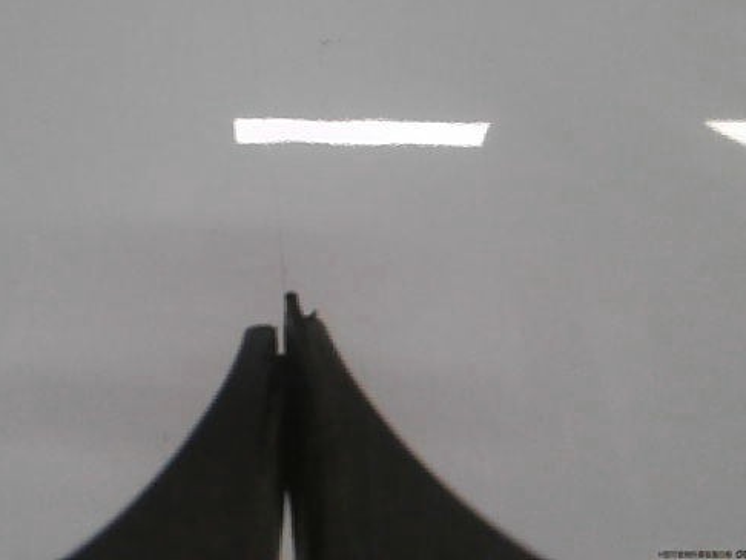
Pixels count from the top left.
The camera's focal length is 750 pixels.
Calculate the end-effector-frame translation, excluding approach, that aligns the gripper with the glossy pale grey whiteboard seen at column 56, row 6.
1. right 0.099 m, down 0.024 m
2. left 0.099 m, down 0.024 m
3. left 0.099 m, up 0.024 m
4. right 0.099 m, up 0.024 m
3. left 0.099 m, up 0.024 m

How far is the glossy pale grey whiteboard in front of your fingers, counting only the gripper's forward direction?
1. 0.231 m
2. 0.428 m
1. 0.231 m

